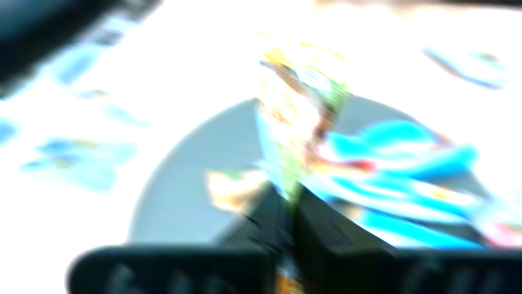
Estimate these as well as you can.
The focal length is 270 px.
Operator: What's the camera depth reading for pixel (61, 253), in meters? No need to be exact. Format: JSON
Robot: {"value_m": 0.28}
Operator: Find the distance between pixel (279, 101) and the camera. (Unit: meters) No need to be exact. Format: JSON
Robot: {"value_m": 0.10}
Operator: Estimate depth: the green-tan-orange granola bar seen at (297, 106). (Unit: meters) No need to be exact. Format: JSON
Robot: {"value_m": 0.10}
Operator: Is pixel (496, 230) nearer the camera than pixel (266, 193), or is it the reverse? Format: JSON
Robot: {"value": "pixel (266, 193)"}
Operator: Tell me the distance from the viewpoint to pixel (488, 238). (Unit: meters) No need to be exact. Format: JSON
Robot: {"value_m": 0.22}
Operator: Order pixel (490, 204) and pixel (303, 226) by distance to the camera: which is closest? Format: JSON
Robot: {"value": "pixel (303, 226)"}
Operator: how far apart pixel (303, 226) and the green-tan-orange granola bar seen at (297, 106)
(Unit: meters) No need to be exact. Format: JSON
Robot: {"value_m": 0.04}
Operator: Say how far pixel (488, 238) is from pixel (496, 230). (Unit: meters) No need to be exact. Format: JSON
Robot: {"value_m": 0.01}
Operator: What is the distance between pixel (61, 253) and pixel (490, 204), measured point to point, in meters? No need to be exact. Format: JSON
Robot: {"value_m": 0.43}
